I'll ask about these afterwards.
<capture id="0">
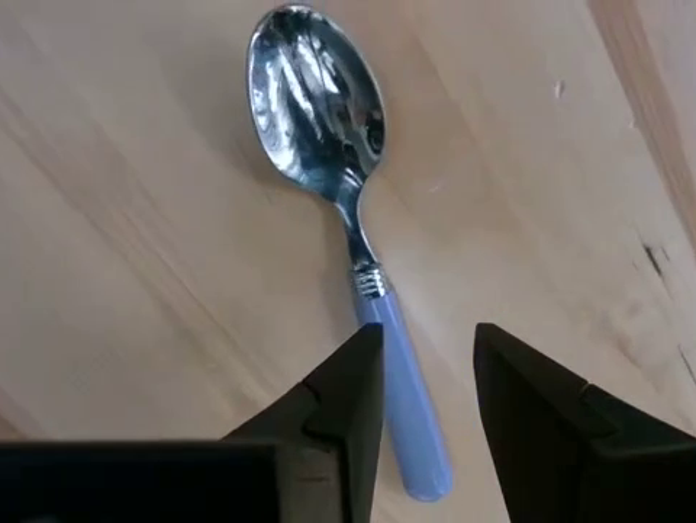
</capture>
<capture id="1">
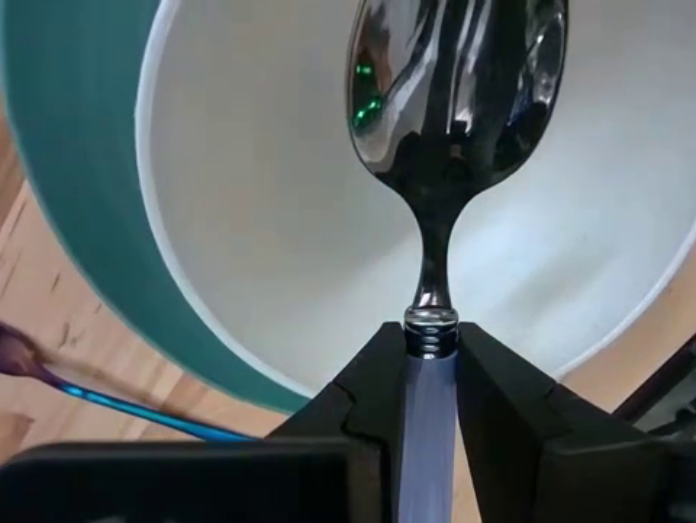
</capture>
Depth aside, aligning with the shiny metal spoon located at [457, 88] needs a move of 0.3 cm right and 5.7 cm up.
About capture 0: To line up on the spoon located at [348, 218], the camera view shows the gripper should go up.
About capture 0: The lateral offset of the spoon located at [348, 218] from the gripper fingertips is 2.4 cm left.
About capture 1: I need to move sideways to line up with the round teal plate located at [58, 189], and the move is 11.6 cm left.
